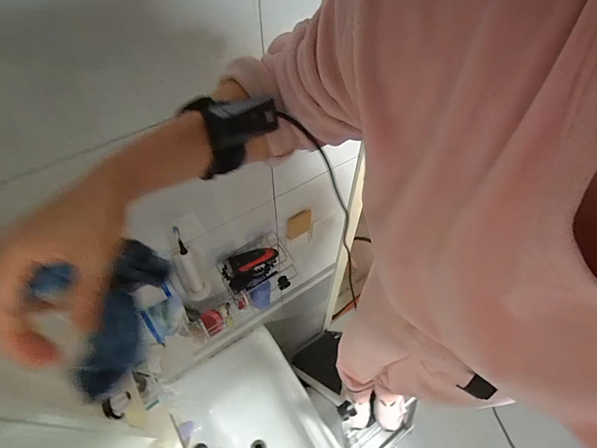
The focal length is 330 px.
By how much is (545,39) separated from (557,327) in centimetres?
17.0

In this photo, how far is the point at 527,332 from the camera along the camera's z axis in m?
0.230

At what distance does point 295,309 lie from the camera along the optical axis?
1.488 m

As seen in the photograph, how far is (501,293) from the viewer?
23.7 centimetres

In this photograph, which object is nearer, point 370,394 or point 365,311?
point 365,311

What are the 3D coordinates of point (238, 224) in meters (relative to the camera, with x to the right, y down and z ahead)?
(-0.143, 0.002, 0.788)

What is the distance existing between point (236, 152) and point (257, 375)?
1.244 metres

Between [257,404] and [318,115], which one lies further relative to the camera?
[257,404]

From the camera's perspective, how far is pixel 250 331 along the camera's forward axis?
1339 millimetres

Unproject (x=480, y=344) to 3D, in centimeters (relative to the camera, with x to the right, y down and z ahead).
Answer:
(15.0, 9.9, 27.3)

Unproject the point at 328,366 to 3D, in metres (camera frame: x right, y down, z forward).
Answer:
(0.148, 0.701, 1.637)

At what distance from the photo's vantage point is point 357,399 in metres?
1.116

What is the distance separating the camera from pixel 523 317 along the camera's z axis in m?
0.230

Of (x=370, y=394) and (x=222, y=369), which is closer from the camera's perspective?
(x=370, y=394)

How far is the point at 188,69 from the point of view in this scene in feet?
1.634

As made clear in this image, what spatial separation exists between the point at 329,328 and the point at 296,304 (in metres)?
0.695

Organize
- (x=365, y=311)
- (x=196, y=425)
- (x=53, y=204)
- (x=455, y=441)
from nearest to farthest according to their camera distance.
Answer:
(x=53, y=204) → (x=365, y=311) → (x=196, y=425) → (x=455, y=441)

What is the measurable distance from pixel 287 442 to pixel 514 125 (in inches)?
56.80

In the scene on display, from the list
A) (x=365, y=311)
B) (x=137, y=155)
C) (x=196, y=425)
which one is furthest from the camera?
(x=196, y=425)

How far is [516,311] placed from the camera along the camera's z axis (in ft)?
0.762

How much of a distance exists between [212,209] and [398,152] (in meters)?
0.543

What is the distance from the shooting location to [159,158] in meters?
0.299

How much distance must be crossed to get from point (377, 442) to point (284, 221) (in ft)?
5.252
